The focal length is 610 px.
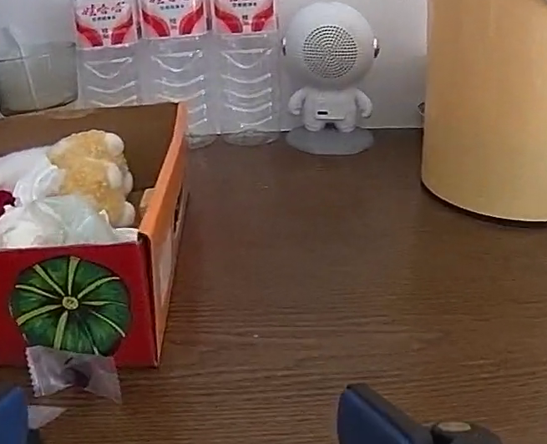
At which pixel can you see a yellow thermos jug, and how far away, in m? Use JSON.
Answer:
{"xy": [514, 12], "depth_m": 0.371}

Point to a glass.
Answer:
(33, 75)

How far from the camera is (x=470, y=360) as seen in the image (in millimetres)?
294

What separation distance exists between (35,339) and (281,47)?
37.0 cm

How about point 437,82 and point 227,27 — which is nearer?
point 437,82

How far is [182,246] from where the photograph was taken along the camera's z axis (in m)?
0.408

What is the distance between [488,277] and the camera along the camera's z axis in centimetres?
36.5

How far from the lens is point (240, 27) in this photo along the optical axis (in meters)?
0.528

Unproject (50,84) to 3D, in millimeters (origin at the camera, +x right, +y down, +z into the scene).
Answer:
(-201, -128, 534)

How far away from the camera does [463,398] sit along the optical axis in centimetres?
27.0

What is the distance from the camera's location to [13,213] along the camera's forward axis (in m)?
0.332

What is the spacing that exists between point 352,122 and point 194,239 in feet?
0.758

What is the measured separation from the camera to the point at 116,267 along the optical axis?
26.4cm

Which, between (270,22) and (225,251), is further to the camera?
(270,22)

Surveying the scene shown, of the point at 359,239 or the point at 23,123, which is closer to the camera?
the point at 359,239

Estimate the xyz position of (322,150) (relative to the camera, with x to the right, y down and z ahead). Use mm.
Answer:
(45, -64, 560)

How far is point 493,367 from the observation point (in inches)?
11.40

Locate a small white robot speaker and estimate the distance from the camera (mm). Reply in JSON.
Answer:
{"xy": [330, 79], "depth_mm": 545}

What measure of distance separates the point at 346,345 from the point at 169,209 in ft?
0.384

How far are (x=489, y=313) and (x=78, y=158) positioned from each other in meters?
0.281
